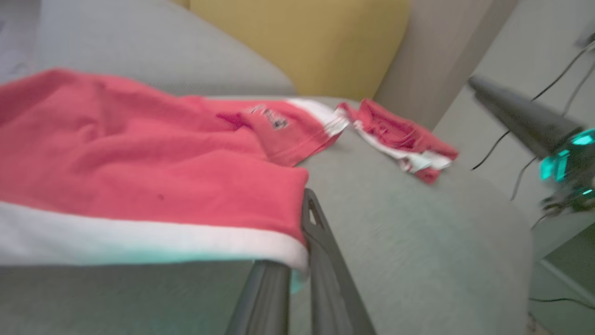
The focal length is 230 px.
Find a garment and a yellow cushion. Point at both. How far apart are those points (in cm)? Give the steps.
Garment: pixel (393, 134), depth ≈ 34.7 cm
Yellow cushion: pixel (329, 40), depth ≈ 61.5 cm
Offset in the image plane ≈ 31.4 cm
Depth offset = 61.5 − 34.7 = 26.8 cm
Total distance = √(offset in the image plane² + depth offset²) = √(31.4² + 26.8²) = 41.3 cm
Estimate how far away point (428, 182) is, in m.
0.316
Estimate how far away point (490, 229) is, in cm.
29.8
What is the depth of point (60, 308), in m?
0.102
